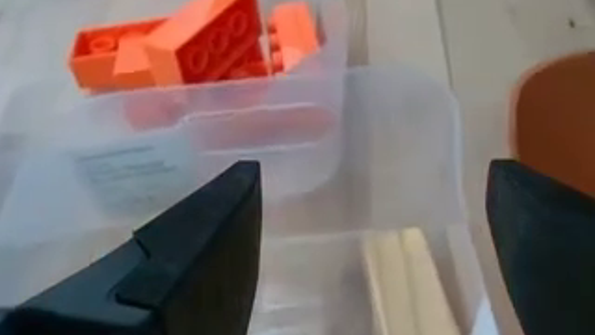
1. The arm must reach the orange block at (207,34), starting from the orange brick at (95,43); which direction across the image is that, left or right?
Right.
2. If the orange brick at (95,43) tows the orange block at (207,34) behind it, which way is the pair heading in the image, left or right?
Left.
